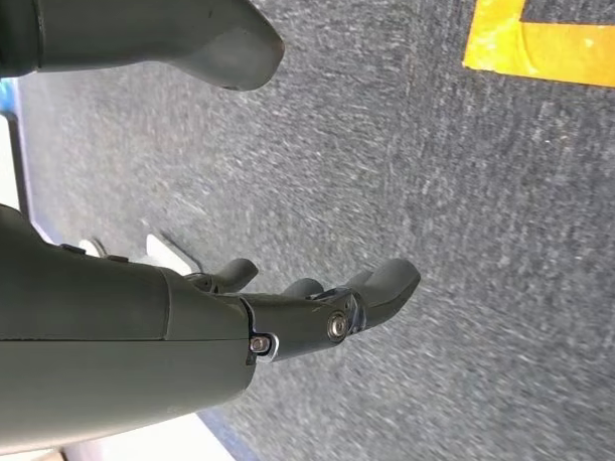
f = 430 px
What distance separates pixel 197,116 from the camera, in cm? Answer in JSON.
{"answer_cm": 128.6}
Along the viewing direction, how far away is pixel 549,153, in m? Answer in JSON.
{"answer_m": 0.655}
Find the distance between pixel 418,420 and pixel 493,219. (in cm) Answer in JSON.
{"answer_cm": 47.9}
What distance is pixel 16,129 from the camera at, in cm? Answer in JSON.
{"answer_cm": 283.1}
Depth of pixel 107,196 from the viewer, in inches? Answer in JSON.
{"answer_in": 75.2}
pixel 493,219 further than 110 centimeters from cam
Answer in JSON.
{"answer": false}
